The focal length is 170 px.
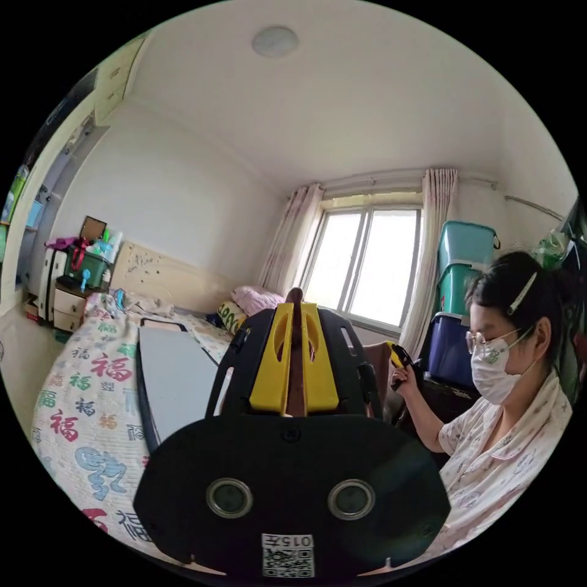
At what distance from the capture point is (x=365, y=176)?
231.0cm

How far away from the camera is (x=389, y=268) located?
2.152 meters

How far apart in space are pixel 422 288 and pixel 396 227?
1241 mm

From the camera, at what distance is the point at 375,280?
7.421 ft

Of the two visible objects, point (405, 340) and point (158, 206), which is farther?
point (158, 206)

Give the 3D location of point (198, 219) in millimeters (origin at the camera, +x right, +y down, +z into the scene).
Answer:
(-1584, -1324, 2386)

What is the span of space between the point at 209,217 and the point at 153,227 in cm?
95.7

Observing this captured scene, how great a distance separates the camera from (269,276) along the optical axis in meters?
3.023

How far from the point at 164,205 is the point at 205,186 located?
75.6 cm

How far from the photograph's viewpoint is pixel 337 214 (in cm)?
291.5

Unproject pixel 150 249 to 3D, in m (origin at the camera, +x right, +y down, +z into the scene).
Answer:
(-2.149, -0.753, 1.955)

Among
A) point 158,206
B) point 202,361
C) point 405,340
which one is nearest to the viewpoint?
point 202,361

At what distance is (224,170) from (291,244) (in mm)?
1889

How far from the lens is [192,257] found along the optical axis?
247.6 centimetres

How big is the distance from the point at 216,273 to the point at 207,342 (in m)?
1.554

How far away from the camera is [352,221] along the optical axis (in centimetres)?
269.4

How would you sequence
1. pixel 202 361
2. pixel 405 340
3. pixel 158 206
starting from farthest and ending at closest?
pixel 158 206, pixel 405 340, pixel 202 361

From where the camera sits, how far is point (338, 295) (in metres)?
2.569

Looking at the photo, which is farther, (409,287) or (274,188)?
(274,188)

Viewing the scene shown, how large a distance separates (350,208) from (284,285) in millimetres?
1837

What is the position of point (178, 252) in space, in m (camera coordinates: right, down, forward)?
(-1.833, -0.741, 2.296)

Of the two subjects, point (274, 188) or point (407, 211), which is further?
point (274, 188)

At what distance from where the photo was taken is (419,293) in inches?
57.20
